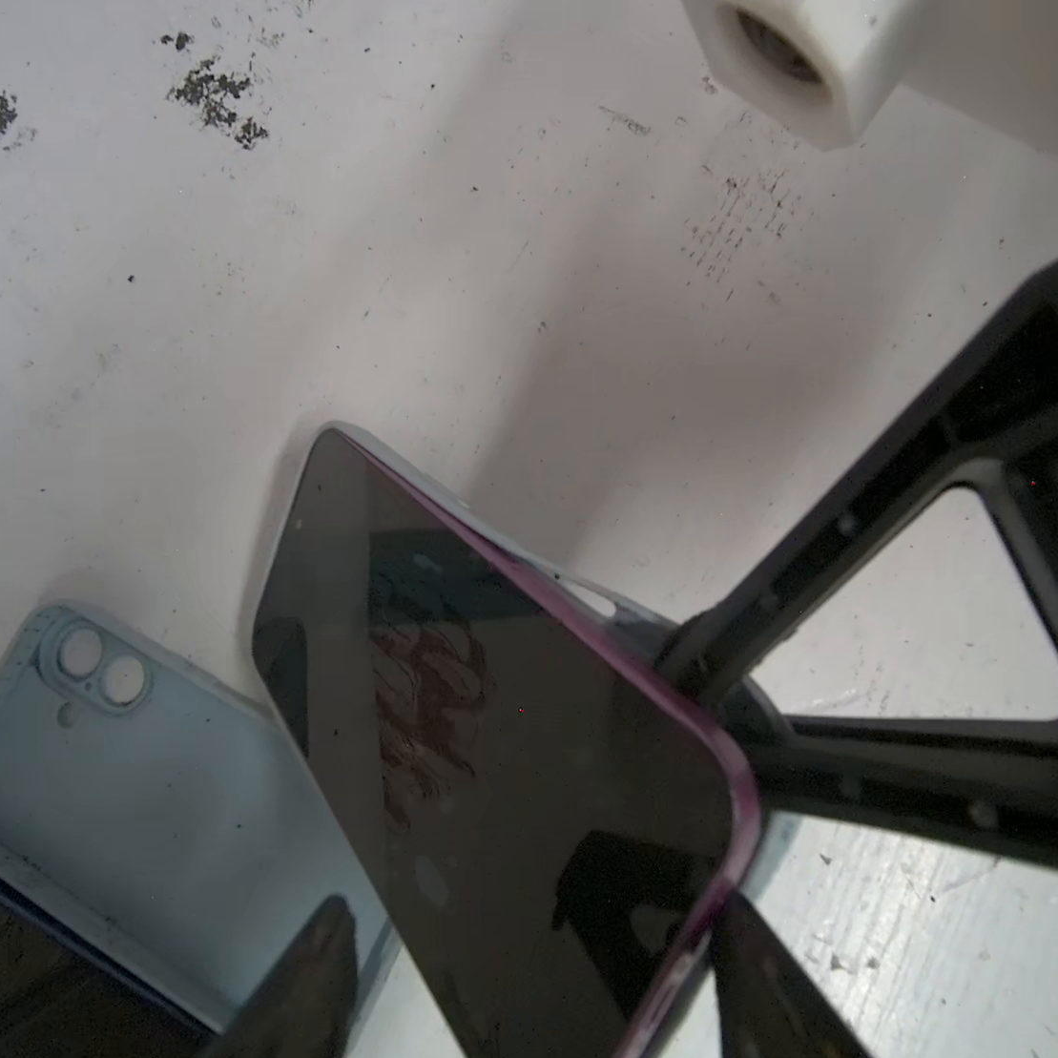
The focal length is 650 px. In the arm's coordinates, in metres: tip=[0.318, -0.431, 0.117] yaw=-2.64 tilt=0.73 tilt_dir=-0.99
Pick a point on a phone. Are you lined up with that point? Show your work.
Phone: pixel (487, 793)
Spot straight below the gripper: (526, 913)
Gap right in the picture ≈ -0.008 m
Gap up in the picture ≈ 0.017 m
Picture right, in the arm's axes = (cos(yaw), sin(yaw)) = (cos(-2.64), sin(-2.64)) = (-0.877, -0.481)
Picture up, in the arm's axes = (-sin(yaw), cos(yaw)) = (0.481, -0.877)
Move = gap right × picture right + gap up × picture up = -0.008 × (-0.877, -0.481) + 0.017 × (0.481, -0.877) = (0.015, -0.011) m
Target = tip + move = (0.318, -0.431) + (0.015, -0.011) = (0.333, -0.442) m
Distance to move = √(0.015² + (-0.011)²) = 0.019 m
Lined up (within 0.02 m)? 0.019 < 0.02, so yes
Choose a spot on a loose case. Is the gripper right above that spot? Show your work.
Loose case: pixel (132, 793)
Spot straight below the gripper: (526, 913)
Gap right in the picture ≈ -0.129 m
Gap up in the picture ≈ 0.010 m
Picture right, in the arm's axes = (cos(yaw), sin(yaw)) = (cos(-2.64), sin(-2.64)) = (-0.877, -0.481)
Picture up, in the arm's axes = (-sin(yaw), cos(yaw)) = (0.481, -0.877)
Move = gap right × picture right + gap up × picture up = -0.129 × (-0.877, -0.481) + 0.010 × (0.481, -0.877) = (0.118, 0.053) m
Target = tip + move = (0.318, -0.431) + (0.118, 0.053) = (0.436, -0.378) m
Distance to move = √(0.118² + 0.053²) = 0.129 m
Lined up (within 0.02 m)? 0.129 ≥ 0.02, so no
